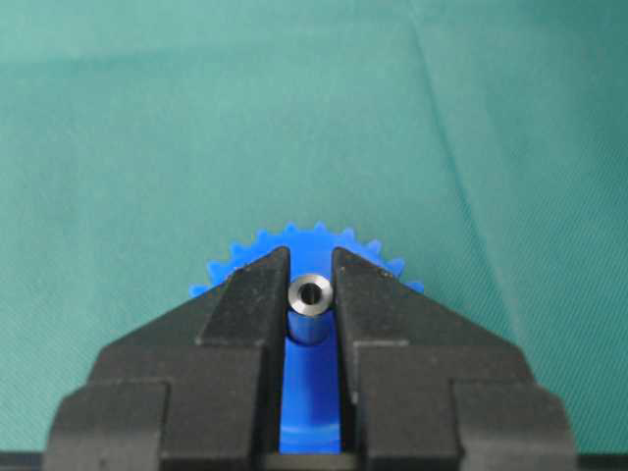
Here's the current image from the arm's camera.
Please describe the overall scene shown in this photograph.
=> A dark gripper reaches in from the bottom of the view, with its fingers on either side of a small cylindrical piece that has a shiny, silver-coloured end. Behind them is a bright blue part with a toothed edge. The surface beneath is covered by green fabric with visible creases.
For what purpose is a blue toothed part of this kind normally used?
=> A toothed part of this kind is normally used as a gear to transmit rotation.
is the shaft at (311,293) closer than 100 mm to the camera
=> No.
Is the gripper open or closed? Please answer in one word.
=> Closed
